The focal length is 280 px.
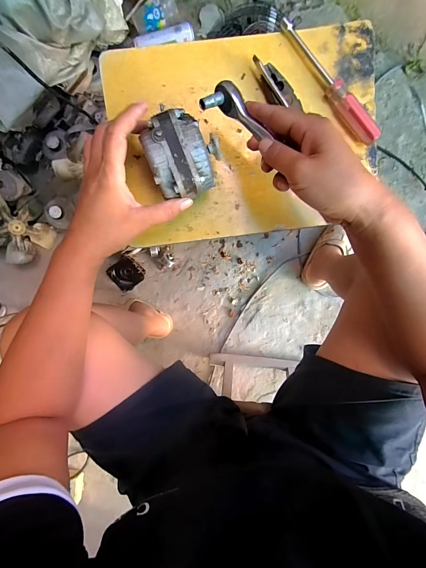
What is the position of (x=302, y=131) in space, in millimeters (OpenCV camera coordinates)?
(79, -135, 251)

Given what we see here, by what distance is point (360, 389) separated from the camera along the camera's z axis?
0.367 m

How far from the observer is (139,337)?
23.74 inches

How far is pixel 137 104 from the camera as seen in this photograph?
26.8 centimetres

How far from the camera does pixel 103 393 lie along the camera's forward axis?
367mm

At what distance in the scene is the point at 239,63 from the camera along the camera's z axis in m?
0.345

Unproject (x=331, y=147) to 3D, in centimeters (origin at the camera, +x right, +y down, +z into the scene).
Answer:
(9.6, -11.1, 23.3)

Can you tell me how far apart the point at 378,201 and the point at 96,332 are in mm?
369

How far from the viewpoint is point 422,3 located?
0.763 metres

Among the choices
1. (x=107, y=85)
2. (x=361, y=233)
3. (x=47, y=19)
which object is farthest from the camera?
(x=47, y=19)

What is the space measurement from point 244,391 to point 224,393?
138 mm

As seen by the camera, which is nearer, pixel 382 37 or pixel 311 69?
pixel 311 69

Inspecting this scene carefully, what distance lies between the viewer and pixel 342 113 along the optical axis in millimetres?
351

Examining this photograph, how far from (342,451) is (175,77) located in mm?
522

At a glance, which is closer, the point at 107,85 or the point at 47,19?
the point at 107,85

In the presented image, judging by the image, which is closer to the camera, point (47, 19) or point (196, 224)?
point (196, 224)

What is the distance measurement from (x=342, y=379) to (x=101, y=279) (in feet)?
2.240

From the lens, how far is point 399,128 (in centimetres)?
76.0

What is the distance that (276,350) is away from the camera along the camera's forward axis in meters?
0.825

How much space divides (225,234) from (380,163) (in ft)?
2.125

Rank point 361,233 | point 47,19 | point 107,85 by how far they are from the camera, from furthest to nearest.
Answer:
point 47,19
point 107,85
point 361,233

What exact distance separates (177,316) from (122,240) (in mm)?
540

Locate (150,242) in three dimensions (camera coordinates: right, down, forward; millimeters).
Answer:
(-82, -55, 373)
